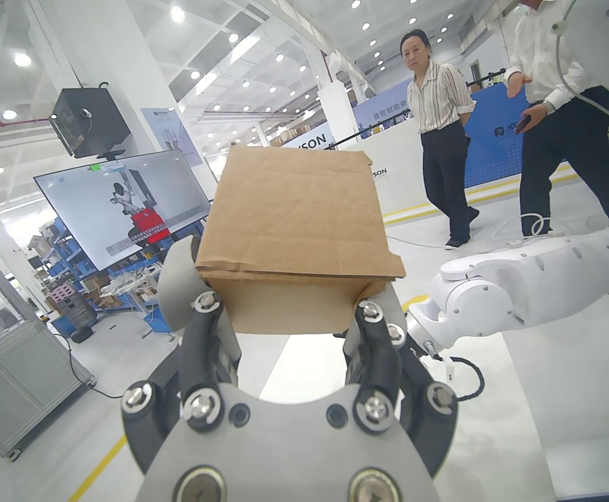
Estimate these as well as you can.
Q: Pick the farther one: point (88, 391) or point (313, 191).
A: Point (88, 391)
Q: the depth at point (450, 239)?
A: 1.96 meters
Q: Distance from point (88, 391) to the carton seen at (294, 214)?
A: 3.26 meters
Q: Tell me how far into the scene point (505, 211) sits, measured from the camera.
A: 2.06 meters
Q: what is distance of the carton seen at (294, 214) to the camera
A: 0.10 meters
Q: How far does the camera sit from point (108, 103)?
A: 2.66 meters
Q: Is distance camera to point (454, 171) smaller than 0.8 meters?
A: No
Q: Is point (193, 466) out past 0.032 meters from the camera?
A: Yes
